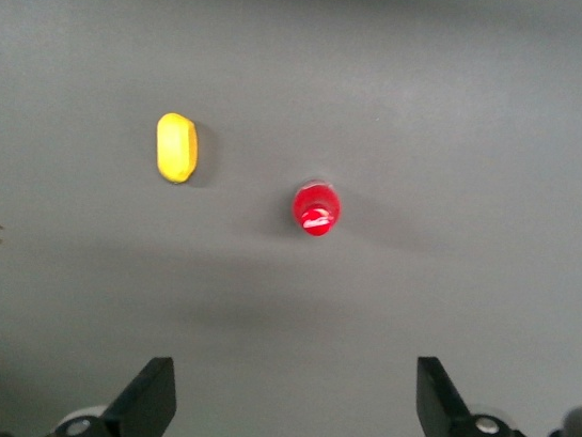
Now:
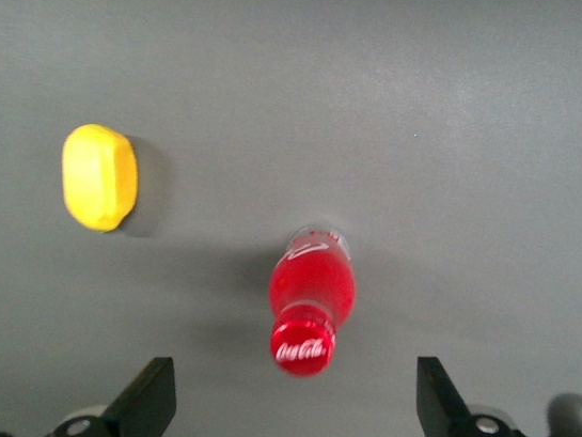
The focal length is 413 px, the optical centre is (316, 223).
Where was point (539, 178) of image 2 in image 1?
[456, 147]
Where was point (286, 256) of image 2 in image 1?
[301, 188]
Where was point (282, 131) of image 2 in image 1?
[292, 117]
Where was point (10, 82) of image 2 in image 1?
[113, 85]
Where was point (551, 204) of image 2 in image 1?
[464, 163]
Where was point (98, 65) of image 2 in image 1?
[172, 74]
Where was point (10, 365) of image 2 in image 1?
[110, 275]
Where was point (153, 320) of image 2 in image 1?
[207, 242]
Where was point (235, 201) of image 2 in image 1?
[262, 162]
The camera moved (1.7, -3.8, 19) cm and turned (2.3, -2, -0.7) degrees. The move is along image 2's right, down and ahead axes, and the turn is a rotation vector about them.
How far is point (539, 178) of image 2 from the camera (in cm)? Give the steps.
Match in image 1: (456, 147)
Lens distortion: small
Without the rotation = (456, 147) rotated by (-2.3, 2, 0.7) degrees = (472, 165)
Parallax in x = 472 − 539 = -67 px
Pixels from centre = 472 − 316 = 156 px
Depth = (focal length × move right − pixels from centre × move ahead) / parallax = (413 × 1.7 − 156 × 19) / (-67) = (702.1 − 2964) / (-67) = -2261.9 / (-67) = 33.8 cm
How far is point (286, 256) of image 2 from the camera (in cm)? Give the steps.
Match in image 1: (301, 188)
Lens distortion: small
Without the rotation = (301, 188) rotated by (-2.3, 2, 0.7) degrees = (316, 205)
Parallax in y = 205 − 256 = -51 px
Pixels from centre = 205 − 223 = -18 px
Depth = (focal length × move down − pixels from centre × move ahead) / parallax = (413 × (-3.8) − (-18) × 19) / (-51) = (-1569.4 − (-342)) / (-51) = -1227.4 / (-51) = 24.1 cm
